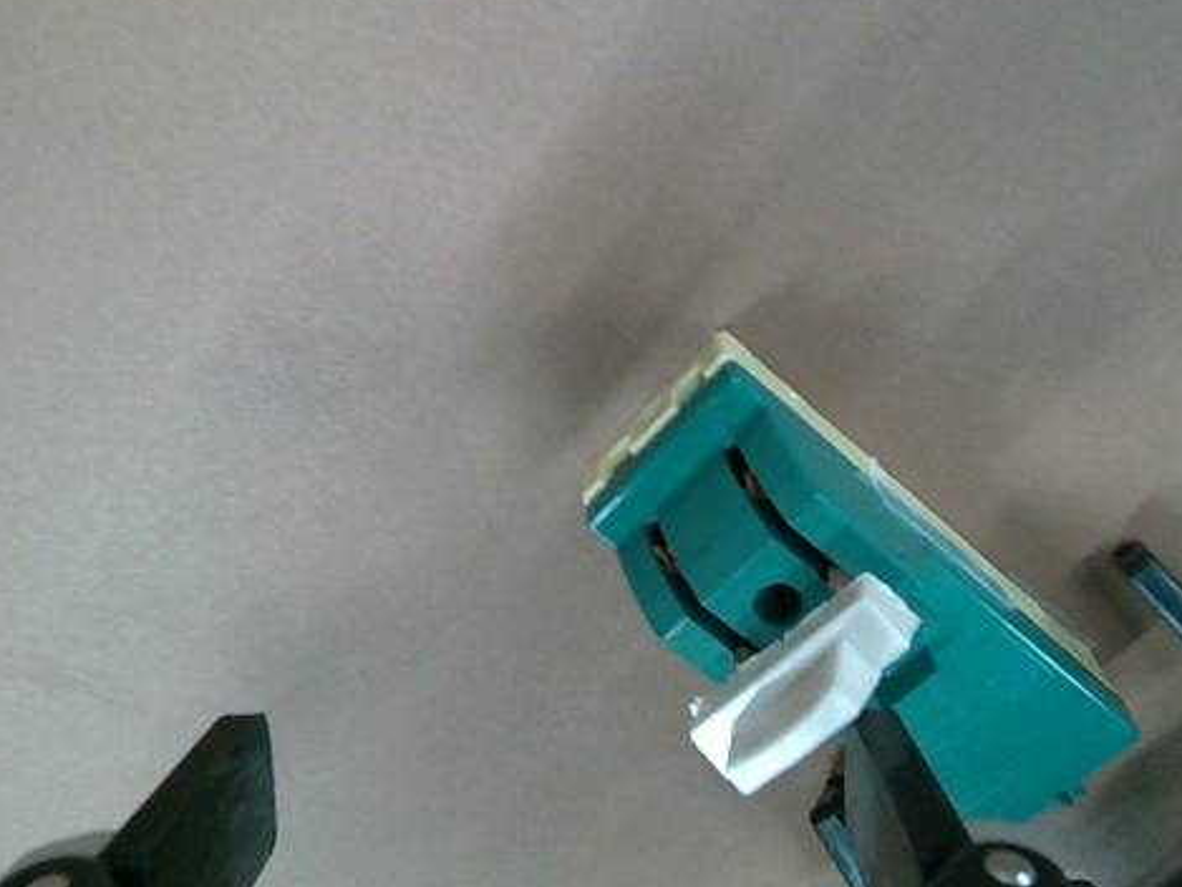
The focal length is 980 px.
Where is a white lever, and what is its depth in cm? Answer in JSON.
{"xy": [807, 684], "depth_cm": 15.1}
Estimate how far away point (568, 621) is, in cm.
22.9
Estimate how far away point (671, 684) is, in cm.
23.4
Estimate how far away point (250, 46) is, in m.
0.188
